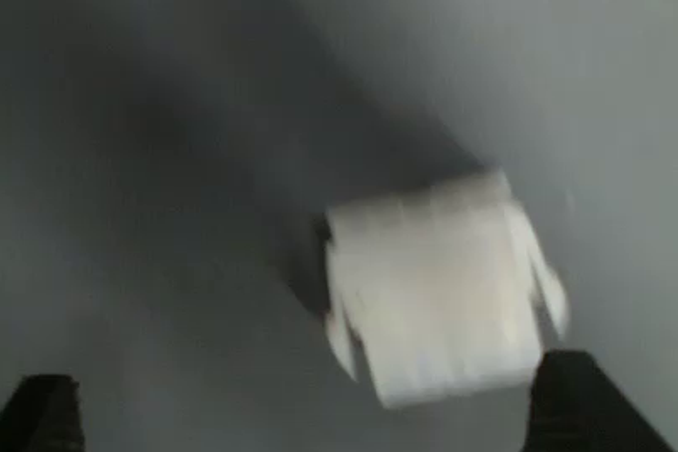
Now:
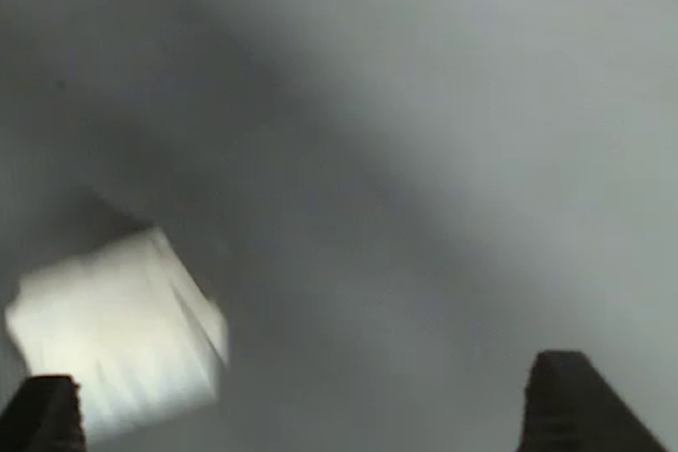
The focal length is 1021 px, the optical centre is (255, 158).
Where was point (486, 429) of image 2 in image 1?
out of view
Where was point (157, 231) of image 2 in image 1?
[499, 177]
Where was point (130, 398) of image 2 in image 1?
[443, 363]
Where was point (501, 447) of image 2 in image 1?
out of view
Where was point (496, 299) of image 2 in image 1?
out of view
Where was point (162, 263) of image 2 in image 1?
[514, 217]
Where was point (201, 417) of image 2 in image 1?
[485, 394]
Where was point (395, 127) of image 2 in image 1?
out of view
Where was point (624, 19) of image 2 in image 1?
out of view
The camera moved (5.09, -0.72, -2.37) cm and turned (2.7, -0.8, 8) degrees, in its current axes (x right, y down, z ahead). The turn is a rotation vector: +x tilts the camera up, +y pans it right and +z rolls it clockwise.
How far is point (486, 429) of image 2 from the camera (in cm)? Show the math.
Match in image 1: out of view, so can't triangulate
Estimated depth ≈ 17.7 cm
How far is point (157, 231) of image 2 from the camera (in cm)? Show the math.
Match in image 1: (499, 177)
Lens distortion: small
Corrected for the turn = (499, 177) rotated by (-2.7, 0.8, -8) degrees = (518, 190)
Parallax in x = 518 − 157 = 361 px
Pixels from centre = 518 − 255 = 263 px
Depth = (focal length × move right − pixels from centre × move ahead) / parallax = (1021 × 5.09 − 263 × (-2.37)) / 361 = (5196.89 − (-623.31)) / 361 = 5820.2 / 361 = 16.1 cm
